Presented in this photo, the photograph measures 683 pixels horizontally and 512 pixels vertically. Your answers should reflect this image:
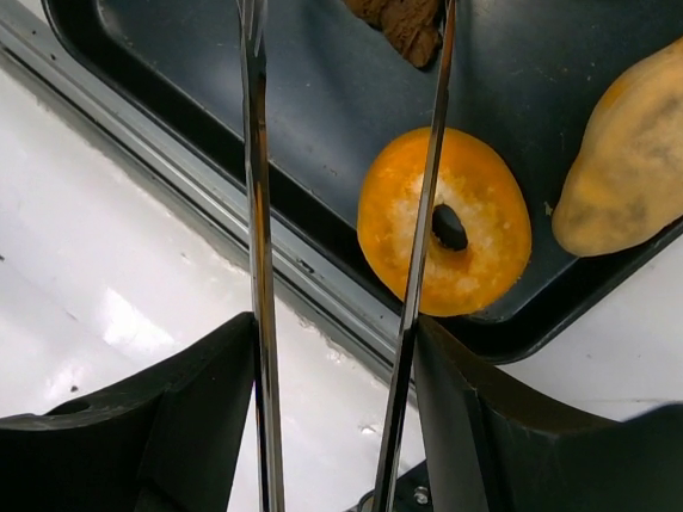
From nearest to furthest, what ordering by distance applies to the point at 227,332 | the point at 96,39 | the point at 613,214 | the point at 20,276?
the point at 227,332, the point at 613,214, the point at 96,39, the point at 20,276

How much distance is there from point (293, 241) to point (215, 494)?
0.208 m

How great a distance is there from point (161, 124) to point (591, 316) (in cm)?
26.8

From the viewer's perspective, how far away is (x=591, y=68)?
0.703 feet

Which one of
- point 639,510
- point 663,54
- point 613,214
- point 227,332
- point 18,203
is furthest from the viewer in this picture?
point 18,203

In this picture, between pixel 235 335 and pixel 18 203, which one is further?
pixel 18 203

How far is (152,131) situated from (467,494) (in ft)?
0.952

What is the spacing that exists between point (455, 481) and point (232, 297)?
253 mm

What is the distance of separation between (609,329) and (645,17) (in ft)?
0.522

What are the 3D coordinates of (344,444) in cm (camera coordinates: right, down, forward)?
(0.2, 14.0, 34.4)

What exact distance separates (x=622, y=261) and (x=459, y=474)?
0.185 m

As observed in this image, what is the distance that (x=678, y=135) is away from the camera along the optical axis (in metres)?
0.183

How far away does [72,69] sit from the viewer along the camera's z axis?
30.2 cm

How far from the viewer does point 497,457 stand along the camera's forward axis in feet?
0.203

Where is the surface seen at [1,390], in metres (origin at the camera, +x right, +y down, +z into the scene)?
(-0.333, 0.132, 0.460)

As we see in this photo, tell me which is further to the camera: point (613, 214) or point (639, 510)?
point (613, 214)

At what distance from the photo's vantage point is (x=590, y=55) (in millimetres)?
213

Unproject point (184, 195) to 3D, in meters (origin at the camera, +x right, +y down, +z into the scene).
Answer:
(-0.103, -0.040, 0.310)

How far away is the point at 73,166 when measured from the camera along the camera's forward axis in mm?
320

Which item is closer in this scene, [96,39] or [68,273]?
[96,39]

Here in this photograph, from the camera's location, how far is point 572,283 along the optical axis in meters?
0.247

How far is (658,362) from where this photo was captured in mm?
259

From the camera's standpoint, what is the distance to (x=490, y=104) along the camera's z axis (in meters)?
0.233
